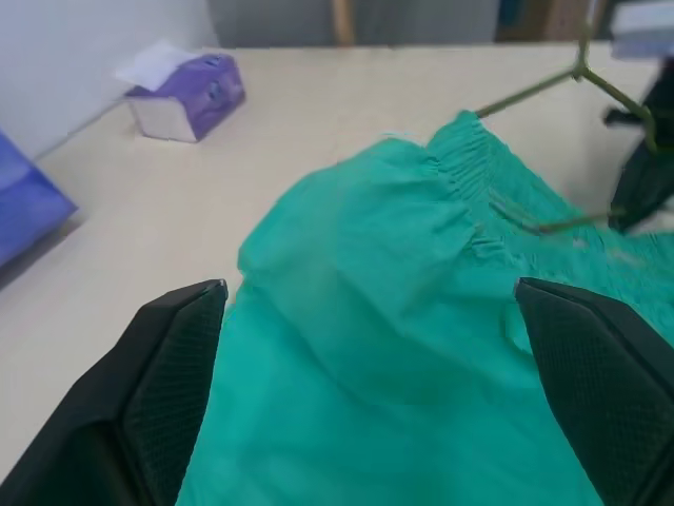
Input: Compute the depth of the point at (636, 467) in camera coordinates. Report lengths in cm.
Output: I'd say 6.3 cm.
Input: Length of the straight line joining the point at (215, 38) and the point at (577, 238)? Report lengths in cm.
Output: It's about 78.3 cm.
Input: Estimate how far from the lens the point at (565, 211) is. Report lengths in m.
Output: Around 0.294 m.
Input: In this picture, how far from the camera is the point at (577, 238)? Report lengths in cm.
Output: 28.3 cm or so.
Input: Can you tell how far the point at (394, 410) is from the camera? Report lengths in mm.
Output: The camera is 199 mm from the point at (394, 410).
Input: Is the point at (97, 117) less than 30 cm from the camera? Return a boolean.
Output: false
